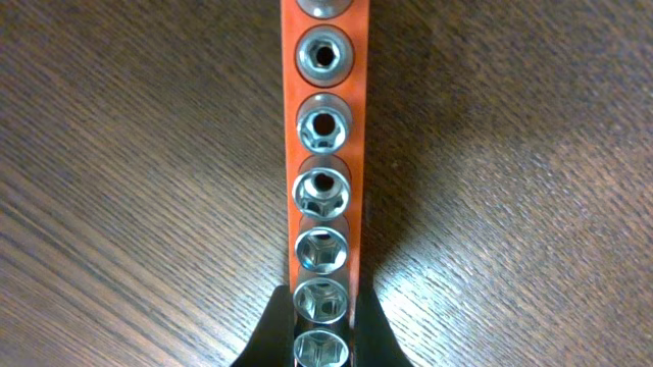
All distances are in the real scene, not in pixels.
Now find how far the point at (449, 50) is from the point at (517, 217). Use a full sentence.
The distance of the point at (517, 217) from the point at (449, 50) is about 0.046 m.
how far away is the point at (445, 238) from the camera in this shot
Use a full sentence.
Seen from the camera, the point at (445, 238) lies at a depth of 0.089 m.
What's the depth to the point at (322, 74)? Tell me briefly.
The point at (322, 74) sits 0.066 m from the camera.
